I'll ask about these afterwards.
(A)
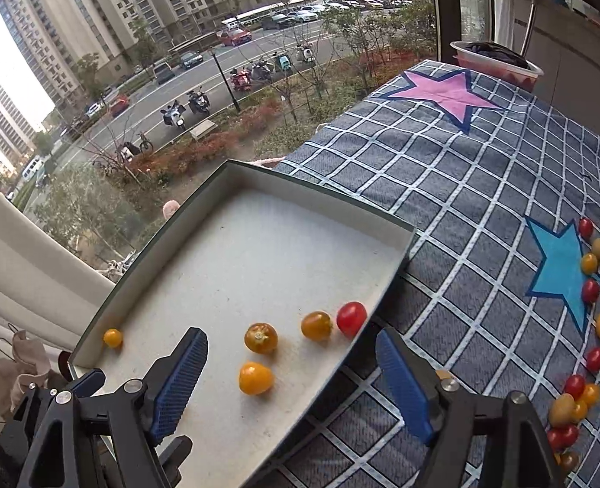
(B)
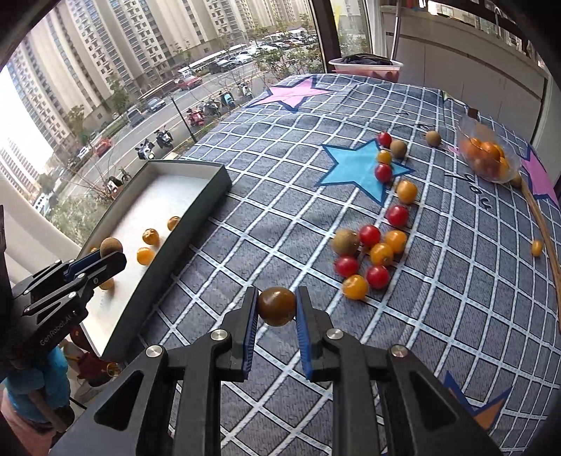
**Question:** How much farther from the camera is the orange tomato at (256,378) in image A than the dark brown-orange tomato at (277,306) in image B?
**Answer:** 1.9 inches

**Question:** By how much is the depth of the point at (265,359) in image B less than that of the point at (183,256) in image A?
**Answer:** 3.6 inches

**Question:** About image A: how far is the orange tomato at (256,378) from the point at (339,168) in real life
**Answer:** 8.7 inches

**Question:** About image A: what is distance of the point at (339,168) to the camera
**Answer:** 11.0 inches

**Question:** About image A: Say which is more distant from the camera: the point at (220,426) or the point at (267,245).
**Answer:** the point at (267,245)

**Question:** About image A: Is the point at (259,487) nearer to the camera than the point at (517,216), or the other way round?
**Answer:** the point at (259,487)

